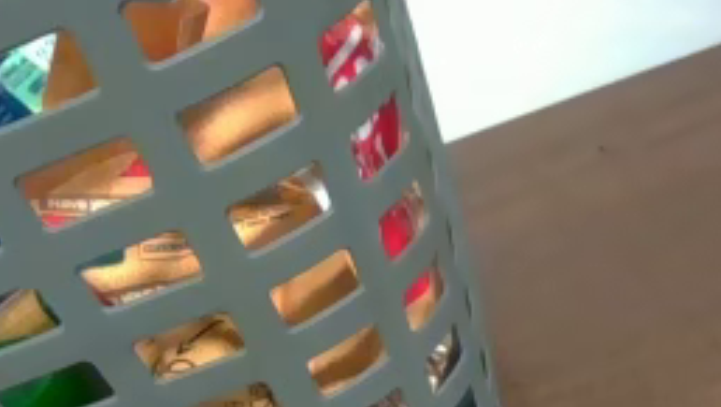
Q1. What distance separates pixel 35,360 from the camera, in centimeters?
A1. 21.4cm

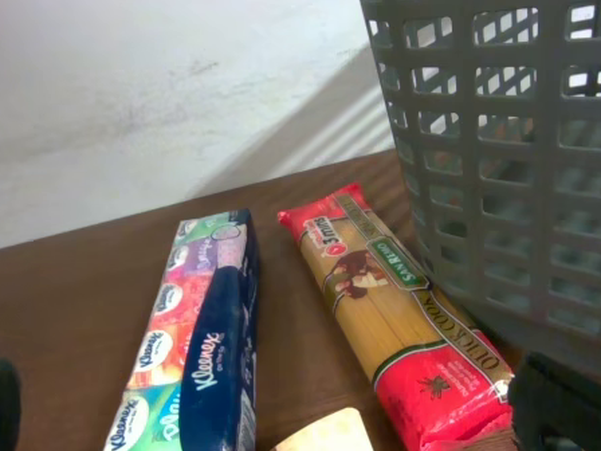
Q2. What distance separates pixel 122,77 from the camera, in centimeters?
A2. 54.8cm

